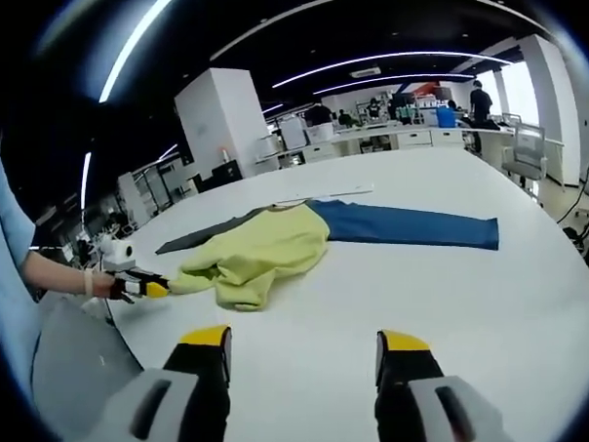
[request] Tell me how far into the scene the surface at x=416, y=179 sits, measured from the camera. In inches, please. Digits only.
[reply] 19.7
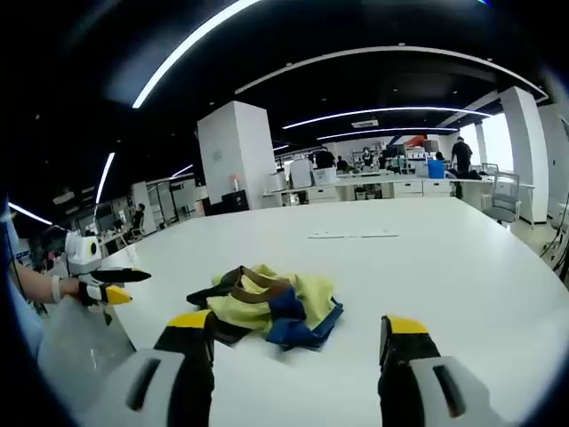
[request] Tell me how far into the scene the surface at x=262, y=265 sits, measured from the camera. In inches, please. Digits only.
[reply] 13.4
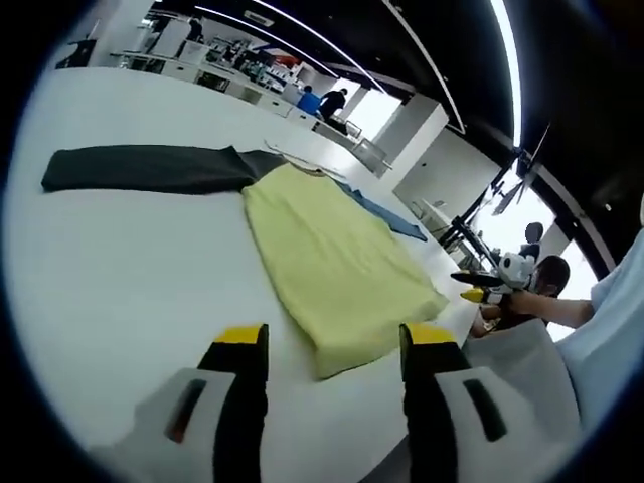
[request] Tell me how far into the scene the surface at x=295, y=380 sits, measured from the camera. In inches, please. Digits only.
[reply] 5.1
